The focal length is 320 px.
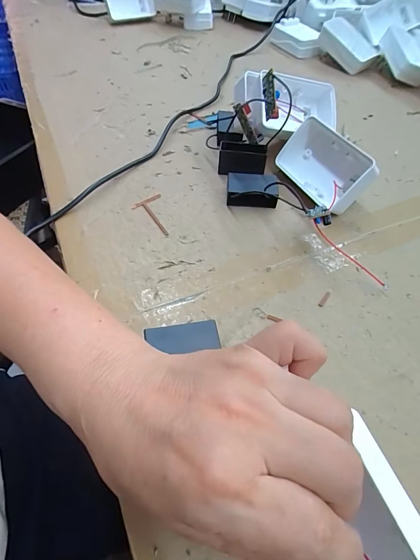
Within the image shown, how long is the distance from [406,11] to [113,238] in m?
0.606

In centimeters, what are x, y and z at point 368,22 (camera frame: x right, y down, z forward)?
(25.6, -41.6, 52.1)

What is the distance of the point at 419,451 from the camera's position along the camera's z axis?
0.191m

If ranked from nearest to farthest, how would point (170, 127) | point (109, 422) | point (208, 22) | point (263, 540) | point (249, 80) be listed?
point (263, 540)
point (109, 422)
point (249, 80)
point (170, 127)
point (208, 22)

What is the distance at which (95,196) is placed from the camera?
31.0 cm

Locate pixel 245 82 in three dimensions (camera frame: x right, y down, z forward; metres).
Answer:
(0.036, -0.204, 0.334)

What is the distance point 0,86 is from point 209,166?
1482 mm

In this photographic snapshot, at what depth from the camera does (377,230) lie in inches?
11.76

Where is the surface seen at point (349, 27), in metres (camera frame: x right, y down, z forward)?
(0.227, -0.411, 0.525)

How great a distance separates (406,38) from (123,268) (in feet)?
1.898

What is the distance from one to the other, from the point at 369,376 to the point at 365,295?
0.224ft

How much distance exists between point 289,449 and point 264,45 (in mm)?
648

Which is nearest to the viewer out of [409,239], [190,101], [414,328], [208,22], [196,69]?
[414,328]

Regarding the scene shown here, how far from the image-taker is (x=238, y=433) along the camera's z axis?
11.2 cm

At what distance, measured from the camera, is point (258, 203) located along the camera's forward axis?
30.9cm

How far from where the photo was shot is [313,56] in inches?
21.35

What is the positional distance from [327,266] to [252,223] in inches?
3.09

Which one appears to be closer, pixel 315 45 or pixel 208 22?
pixel 315 45

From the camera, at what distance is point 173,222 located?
29.6 centimetres

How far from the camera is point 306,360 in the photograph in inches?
5.51

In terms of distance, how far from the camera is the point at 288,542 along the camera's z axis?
0.329ft

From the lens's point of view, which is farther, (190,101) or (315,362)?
(190,101)

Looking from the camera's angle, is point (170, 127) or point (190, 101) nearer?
point (170, 127)
